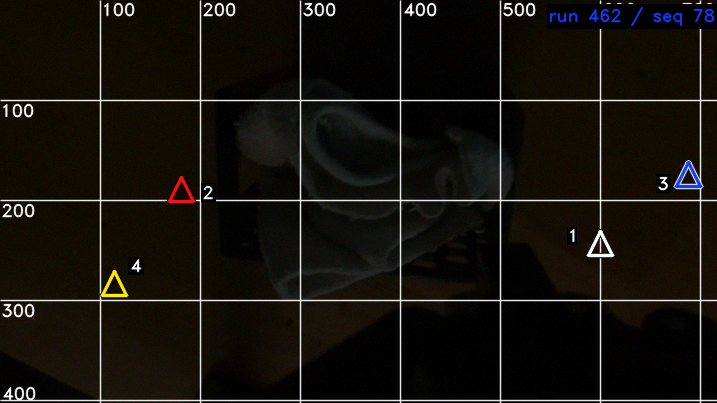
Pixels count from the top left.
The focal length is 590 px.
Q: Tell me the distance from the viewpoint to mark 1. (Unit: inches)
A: The distance between the lens and mark 1 is 15.2 in.
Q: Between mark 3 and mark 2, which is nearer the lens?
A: Comparing mark 2 with mark 3, the nearer to the camera is mark 3.
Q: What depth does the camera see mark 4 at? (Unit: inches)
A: The camera is separated from mark 4 by 18.3 in.
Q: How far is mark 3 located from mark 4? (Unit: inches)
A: The straight-line distance between mark 3 and mark 4 is 16.3 in.
